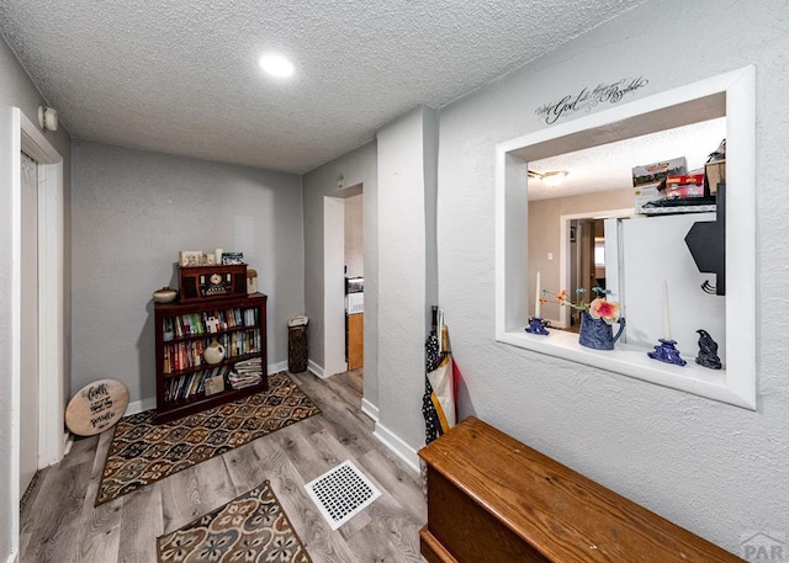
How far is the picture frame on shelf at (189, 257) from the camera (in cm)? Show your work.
Opposite edges: (179, 258), (203, 258)
Real size ≈ 22.3 cm
Size in the image = 203 − 179 = 24 px
Focal length ≈ 300 px
Depth = focal length × real size ÷ size in the image = 300 × 22.3 ÷ 24 = 278.8 cm
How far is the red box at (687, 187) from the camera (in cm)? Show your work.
Opposite edges: (665, 187), (703, 185)
Real size ≈ 16.3 cm
Size in the image = √((703 − 665)² + (187 − 185)²) = 38 px
Depth = focal length × real size ÷ size in the image = 300 × 16.3 ÷ 38 = 128.7 cm
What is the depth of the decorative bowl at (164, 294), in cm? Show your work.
Opposite edges: (152, 295), (177, 295)
Real size ≈ 21.9 cm
Size in the image = 177 − 152 = 25 px
Depth = focal length × real size ÷ size in the image = 300 × 21.9 ÷ 25 = 262.8 cm
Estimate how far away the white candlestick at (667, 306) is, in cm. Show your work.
Opposite edges: (665, 281), (667, 339)
Real size ≈ 25.2 cm
Size in the image = √((667 − 665)² + (339 − 281)²) = 58 px
Depth = focal length × real size ÷ size in the image = 300 × 25.2 ÷ 58 = 130.3 cm
